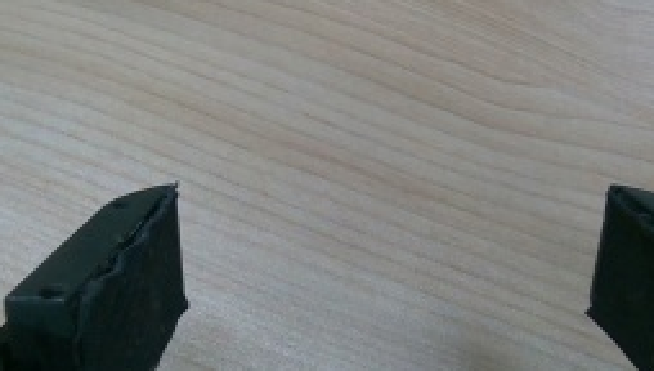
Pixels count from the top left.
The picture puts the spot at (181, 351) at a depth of 4.7 in.
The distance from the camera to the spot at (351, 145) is 5.8 in.
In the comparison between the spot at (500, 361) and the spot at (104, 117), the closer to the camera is the spot at (500, 361).
